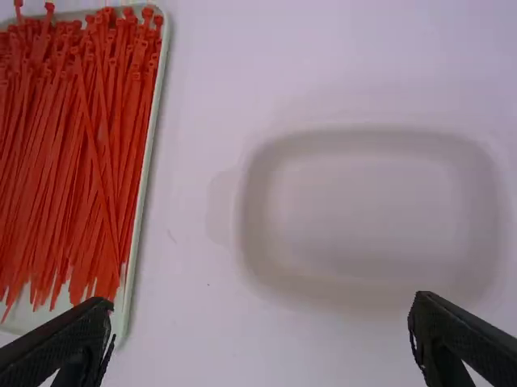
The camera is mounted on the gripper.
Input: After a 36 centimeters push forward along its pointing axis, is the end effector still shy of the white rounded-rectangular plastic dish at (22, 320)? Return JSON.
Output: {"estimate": false}
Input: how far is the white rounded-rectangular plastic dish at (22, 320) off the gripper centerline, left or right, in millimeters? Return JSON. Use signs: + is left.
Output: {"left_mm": 266}
